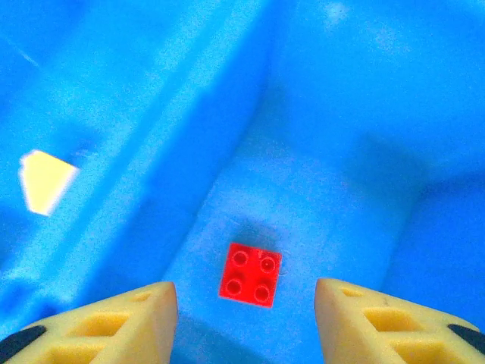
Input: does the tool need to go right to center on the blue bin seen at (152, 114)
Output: no
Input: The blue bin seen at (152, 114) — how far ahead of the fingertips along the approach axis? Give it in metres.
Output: 0.023 m
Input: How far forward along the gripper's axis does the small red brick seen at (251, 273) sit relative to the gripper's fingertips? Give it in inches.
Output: 2.5 in
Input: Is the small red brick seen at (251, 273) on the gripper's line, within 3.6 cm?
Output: no
